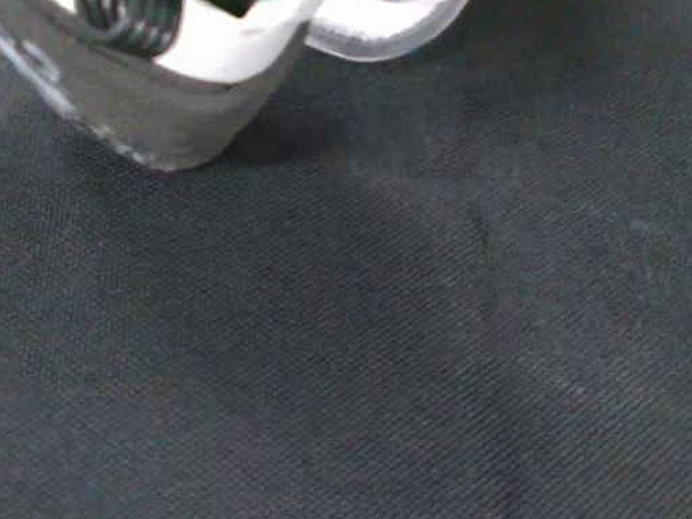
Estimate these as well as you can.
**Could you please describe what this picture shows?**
The picture shows a close view of a dark woven fabric surface, with grey and white gripper parts and a black coil visible at the upper edge.

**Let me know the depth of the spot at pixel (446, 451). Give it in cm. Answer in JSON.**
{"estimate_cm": 10.3}

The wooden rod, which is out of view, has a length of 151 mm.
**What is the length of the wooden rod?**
The wooden rod is 151 mm long.

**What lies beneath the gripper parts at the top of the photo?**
A dark woven fabric

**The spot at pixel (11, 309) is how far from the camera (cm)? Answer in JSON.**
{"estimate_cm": 10.8}

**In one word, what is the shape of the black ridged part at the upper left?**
Coil

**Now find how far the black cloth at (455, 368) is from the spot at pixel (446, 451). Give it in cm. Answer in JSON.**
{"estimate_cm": 1.1}

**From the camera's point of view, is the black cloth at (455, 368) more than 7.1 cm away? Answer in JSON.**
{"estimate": true}

